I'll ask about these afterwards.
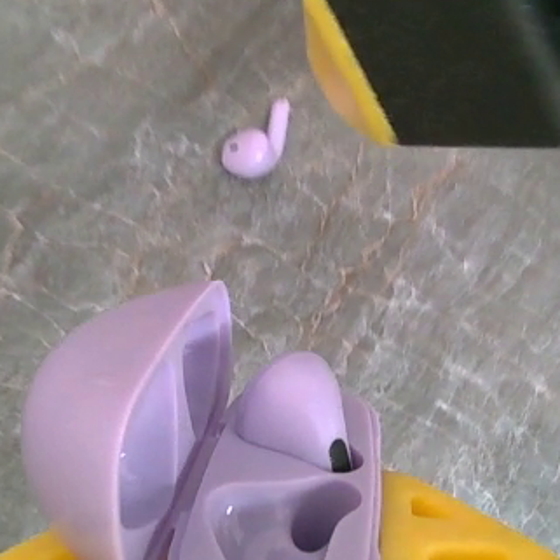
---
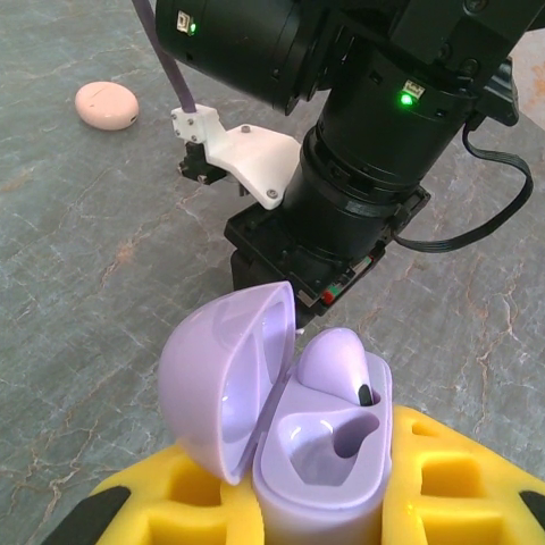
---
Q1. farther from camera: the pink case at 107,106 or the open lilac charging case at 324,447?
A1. The pink case

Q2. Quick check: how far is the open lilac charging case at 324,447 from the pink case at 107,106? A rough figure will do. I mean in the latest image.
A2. About 38 cm

